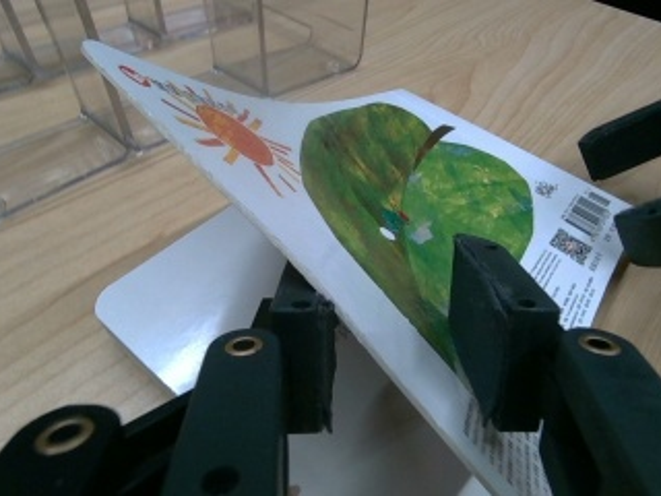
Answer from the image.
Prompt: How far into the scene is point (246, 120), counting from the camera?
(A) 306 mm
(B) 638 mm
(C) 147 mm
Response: C

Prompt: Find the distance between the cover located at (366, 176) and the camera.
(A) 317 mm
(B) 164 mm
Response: B

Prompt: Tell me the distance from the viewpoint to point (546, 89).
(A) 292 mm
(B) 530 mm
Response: A

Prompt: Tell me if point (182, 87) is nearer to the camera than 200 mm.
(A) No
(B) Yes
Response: B

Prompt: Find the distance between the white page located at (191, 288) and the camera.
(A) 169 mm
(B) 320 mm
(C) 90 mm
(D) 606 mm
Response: A

